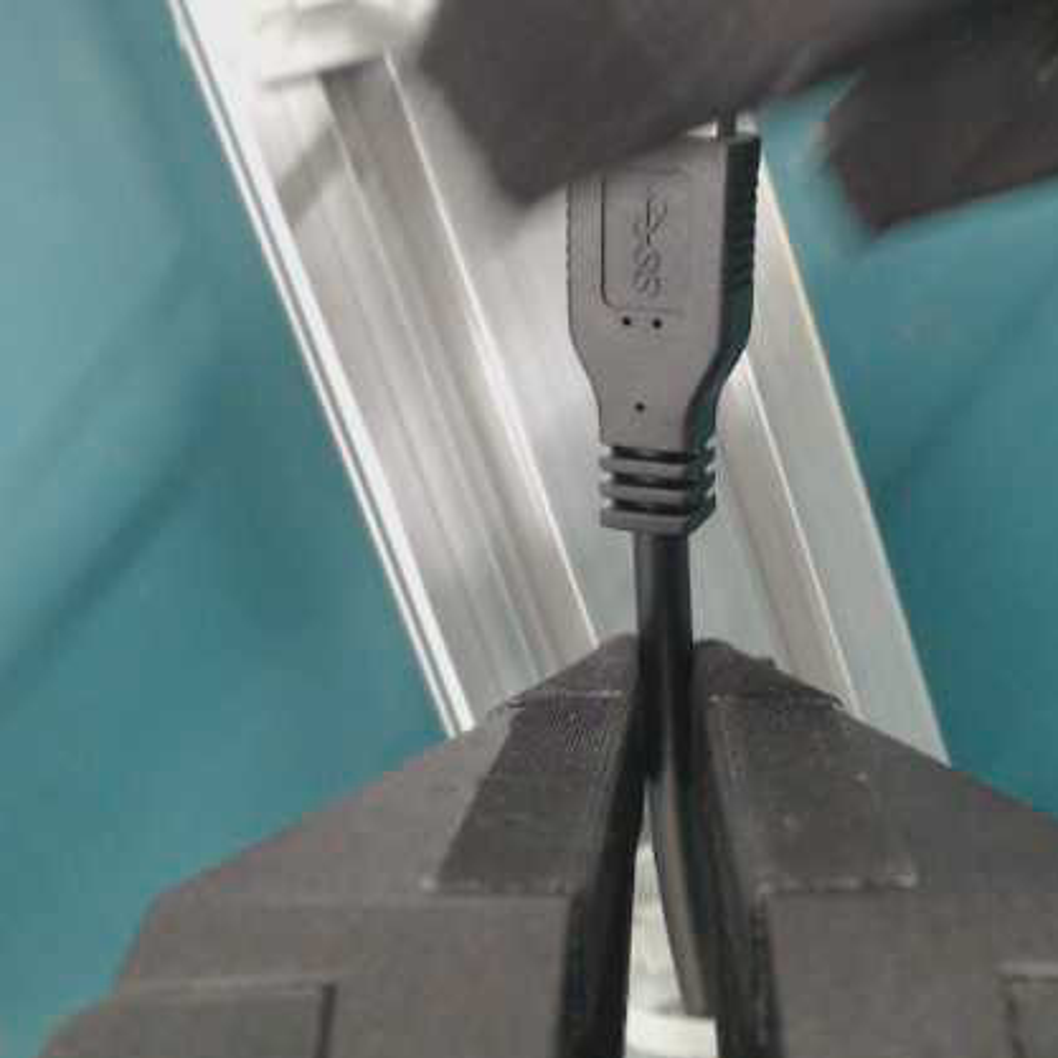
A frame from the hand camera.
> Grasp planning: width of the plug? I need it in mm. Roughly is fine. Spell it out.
Sixteen millimetres.
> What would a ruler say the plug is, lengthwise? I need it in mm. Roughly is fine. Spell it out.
Thirty-six millimetres.
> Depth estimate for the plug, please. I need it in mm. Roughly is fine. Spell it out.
One hundred forty-three millimetres.
